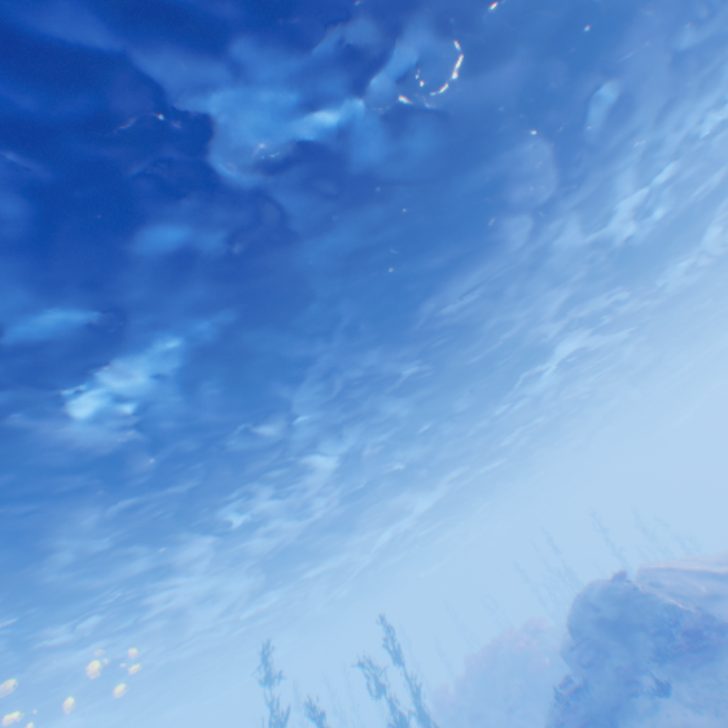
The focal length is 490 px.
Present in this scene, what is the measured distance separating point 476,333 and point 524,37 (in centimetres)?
1006

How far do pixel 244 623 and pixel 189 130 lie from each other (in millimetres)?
36463

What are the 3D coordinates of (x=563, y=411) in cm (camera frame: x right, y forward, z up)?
(1305, 3296, -297)

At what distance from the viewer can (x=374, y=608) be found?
222 feet

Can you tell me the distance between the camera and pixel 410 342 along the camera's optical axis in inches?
610

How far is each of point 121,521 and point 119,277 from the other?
33.0ft

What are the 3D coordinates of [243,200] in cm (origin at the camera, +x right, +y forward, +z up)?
(-212, 845, 291)

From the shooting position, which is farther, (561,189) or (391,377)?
(391,377)

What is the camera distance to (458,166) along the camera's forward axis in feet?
33.8

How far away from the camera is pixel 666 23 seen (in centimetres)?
986

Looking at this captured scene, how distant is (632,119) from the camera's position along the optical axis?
11907 millimetres

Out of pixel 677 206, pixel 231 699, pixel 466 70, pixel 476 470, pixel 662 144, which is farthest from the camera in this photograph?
pixel 231 699

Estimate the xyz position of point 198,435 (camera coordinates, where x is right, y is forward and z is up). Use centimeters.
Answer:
(-457, 1387, -190)

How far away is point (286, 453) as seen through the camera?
57.6 ft

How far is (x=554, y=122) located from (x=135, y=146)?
28.7 ft

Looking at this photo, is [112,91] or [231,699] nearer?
[112,91]

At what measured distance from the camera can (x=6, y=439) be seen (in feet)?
34.2

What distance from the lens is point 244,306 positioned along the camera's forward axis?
1065 cm

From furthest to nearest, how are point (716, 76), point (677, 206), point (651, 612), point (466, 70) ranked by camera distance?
point (677, 206)
point (651, 612)
point (716, 76)
point (466, 70)

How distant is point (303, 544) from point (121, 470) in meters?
16.1

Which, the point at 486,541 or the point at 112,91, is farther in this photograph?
the point at 486,541

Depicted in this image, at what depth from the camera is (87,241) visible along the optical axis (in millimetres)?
7708

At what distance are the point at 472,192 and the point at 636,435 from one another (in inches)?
2335
